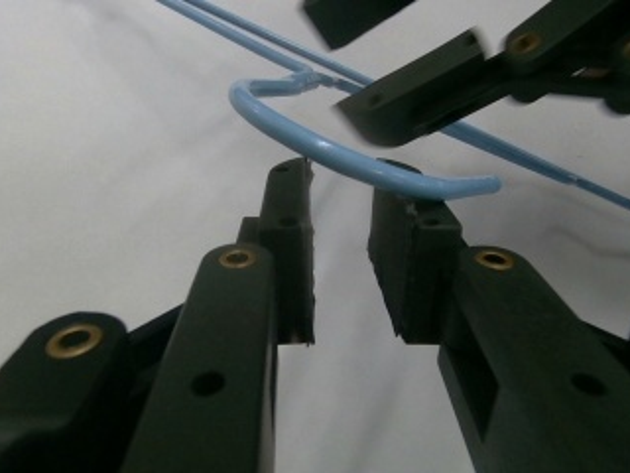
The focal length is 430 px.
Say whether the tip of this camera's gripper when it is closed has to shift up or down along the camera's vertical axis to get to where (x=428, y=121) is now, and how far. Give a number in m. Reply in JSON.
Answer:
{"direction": "up", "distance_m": 0.027}

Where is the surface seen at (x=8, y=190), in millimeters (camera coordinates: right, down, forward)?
(-116, -18, 161)

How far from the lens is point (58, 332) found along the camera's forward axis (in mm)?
64

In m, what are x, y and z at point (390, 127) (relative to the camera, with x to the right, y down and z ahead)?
(0.021, -0.030, 0.117)

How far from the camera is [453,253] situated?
0.085m

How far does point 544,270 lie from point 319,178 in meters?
0.118

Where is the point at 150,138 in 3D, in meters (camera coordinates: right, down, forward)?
(-0.073, -0.043, 0.190)

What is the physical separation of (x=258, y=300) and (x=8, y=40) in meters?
0.215

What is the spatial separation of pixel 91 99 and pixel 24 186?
0.175 ft

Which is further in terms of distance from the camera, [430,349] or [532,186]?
[532,186]

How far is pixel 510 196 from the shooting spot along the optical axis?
0.751 ft

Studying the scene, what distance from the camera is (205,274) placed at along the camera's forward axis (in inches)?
3.00

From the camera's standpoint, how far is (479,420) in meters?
0.066

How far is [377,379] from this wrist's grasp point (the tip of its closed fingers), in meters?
0.078

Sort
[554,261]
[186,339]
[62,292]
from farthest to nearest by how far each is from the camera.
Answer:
[554,261], [62,292], [186,339]

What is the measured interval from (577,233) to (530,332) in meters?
0.199

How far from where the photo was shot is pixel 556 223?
22.6 cm

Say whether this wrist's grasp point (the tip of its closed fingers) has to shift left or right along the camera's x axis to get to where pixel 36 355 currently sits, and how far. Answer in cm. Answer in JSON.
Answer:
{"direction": "left", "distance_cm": 4.4}

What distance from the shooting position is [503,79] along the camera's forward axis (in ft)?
0.348

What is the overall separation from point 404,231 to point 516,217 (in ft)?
0.516

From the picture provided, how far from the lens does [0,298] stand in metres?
0.141

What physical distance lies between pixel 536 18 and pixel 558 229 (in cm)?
15.6

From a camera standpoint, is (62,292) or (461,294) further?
(62,292)

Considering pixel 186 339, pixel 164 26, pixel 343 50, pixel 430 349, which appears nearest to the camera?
pixel 186 339

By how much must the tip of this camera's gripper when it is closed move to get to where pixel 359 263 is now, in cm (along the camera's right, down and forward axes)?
(1.4, 1.6, 7.5)

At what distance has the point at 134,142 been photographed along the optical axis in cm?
18.7
